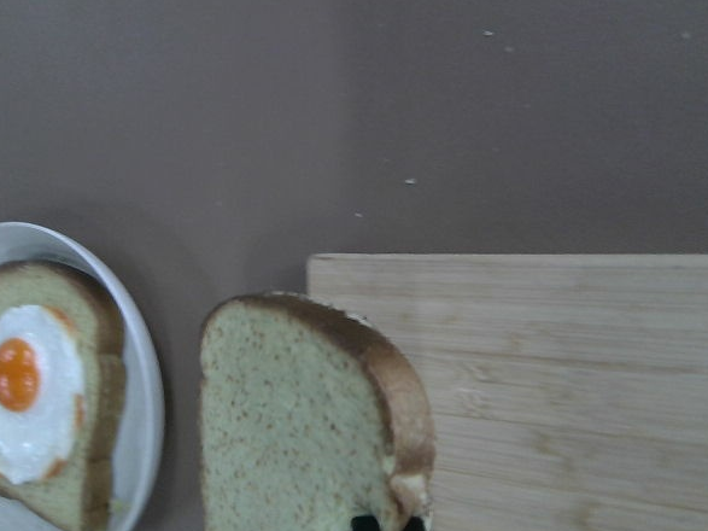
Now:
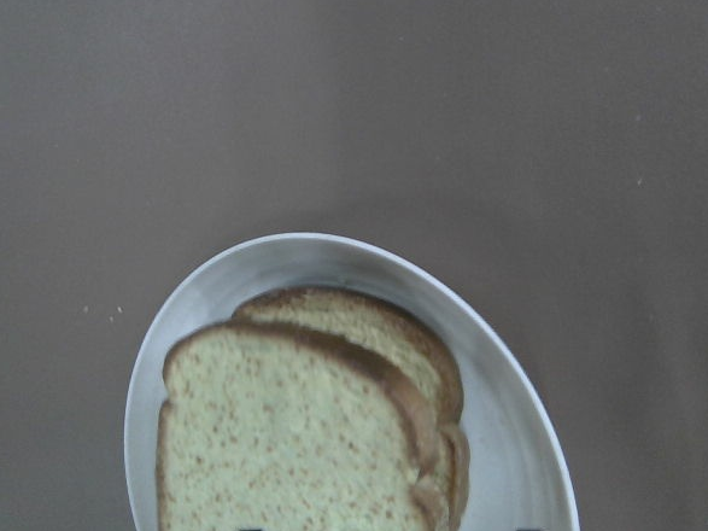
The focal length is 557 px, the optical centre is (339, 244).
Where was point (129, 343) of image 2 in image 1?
hidden
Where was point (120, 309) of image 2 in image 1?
hidden
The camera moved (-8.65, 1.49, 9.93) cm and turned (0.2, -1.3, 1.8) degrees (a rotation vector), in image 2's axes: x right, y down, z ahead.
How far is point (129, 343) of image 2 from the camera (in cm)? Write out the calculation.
Same point in image 1: hidden, so can't triangulate
Depth ≈ 30.5 cm
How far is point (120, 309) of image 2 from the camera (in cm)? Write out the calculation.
Same point in image 1: hidden, so can't triangulate
Depth ≈ 30.8 cm
